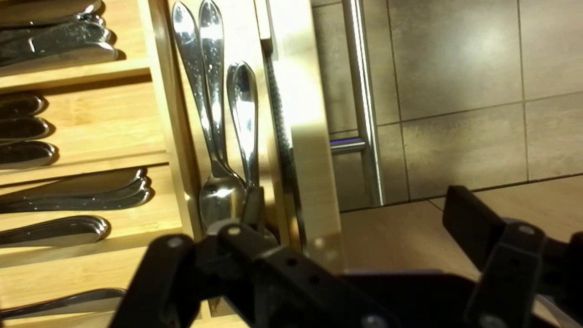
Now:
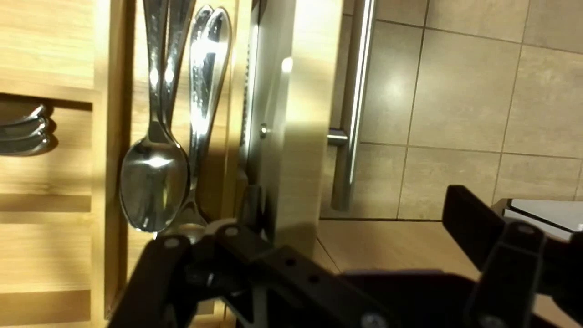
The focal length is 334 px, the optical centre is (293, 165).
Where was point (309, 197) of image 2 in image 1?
moved
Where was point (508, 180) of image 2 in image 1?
out of view
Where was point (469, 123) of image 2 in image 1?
out of view
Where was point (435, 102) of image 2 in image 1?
[547, 46]
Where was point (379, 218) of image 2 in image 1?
[506, 184]
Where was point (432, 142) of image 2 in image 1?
[553, 90]
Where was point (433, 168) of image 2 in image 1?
[560, 118]
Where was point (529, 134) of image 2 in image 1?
out of view
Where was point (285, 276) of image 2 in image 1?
on the gripper
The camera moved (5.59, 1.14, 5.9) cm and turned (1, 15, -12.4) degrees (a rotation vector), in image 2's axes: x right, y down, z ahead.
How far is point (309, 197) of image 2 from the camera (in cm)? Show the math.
In image 1: it moved, so can't triangulate
Depth by eye ≈ 13.4 cm
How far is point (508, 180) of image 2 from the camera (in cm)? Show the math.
In image 1: out of view, so can't triangulate
Depth by eye ≈ 111.4 cm
